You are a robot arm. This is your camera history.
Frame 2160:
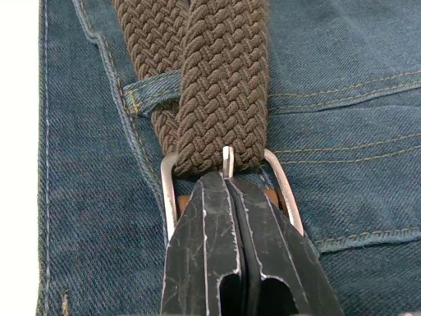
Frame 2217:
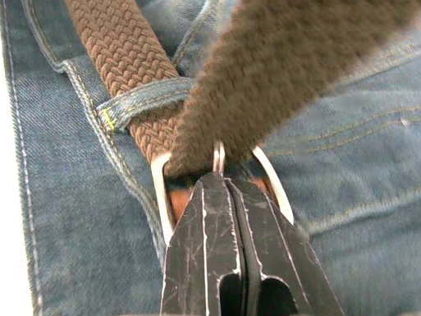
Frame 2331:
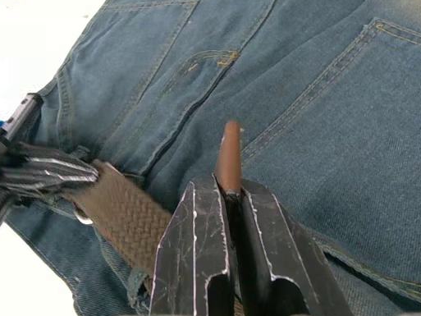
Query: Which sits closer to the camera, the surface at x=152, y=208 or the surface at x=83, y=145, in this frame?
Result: It's the surface at x=152, y=208.
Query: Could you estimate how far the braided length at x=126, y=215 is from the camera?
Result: 7.4 inches or so.
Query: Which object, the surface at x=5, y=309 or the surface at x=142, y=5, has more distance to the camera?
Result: The more distant is the surface at x=142, y=5.
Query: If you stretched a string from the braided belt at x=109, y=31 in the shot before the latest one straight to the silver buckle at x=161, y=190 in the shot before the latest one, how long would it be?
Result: Looks like 3.3 inches.
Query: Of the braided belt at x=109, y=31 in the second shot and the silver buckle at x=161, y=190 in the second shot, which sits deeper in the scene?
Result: The braided belt is deeper.
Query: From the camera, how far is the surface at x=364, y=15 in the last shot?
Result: About 8.9 inches.
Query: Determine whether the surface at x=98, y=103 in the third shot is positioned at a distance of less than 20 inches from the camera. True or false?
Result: true
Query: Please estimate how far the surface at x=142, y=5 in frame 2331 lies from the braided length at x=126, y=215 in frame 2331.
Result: Around 10.7 inches.
